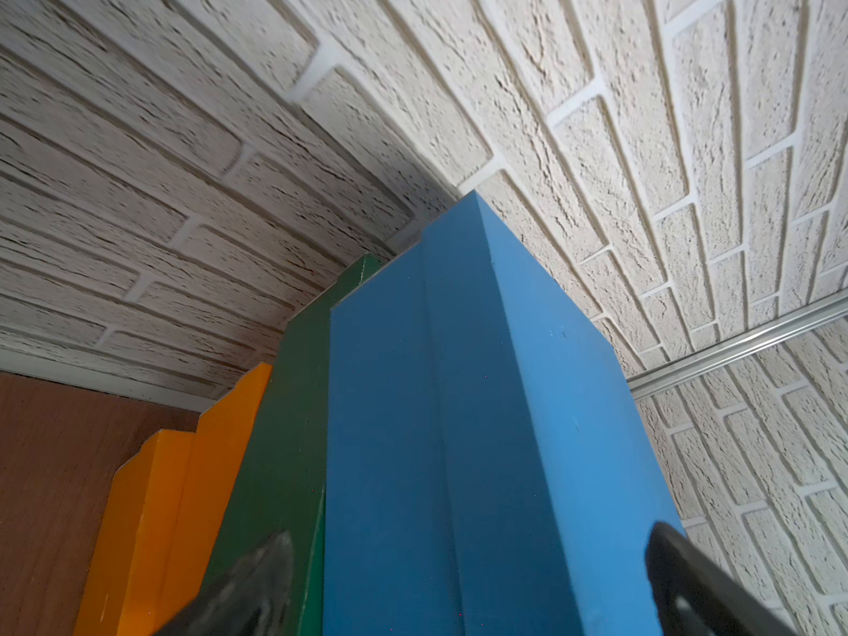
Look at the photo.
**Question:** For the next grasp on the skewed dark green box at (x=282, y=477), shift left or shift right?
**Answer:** Left.

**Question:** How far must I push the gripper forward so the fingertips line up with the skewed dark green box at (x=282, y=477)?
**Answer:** 9.9 cm.

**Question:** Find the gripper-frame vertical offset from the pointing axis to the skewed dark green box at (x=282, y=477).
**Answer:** 9.0 cm down.

